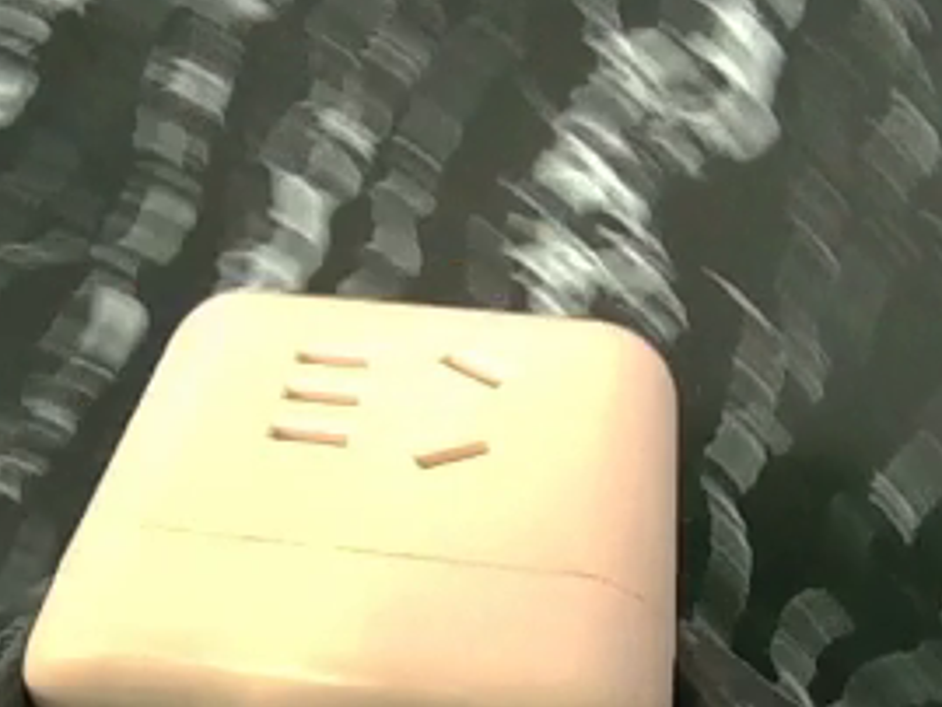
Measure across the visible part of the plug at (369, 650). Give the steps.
Physical size ~ 5.4 cm
Edges: (49, 595), (670, 702)
Size in pixels = sqrt((670 - 49)**2 + (702 - 595)**2) = 630 px
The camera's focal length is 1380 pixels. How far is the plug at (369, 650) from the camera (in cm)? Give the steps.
Depth = focal length * physical size / size in pixels = 1380 * 5.4 / 630 = 11.8 cm
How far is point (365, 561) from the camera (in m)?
0.12
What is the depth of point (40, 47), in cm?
54.1
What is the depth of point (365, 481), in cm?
12.7
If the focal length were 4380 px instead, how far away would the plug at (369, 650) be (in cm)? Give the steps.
Depth = focal length * physical size / size in pixels = 4380 * 5.4 / 630 = 37.5 cm
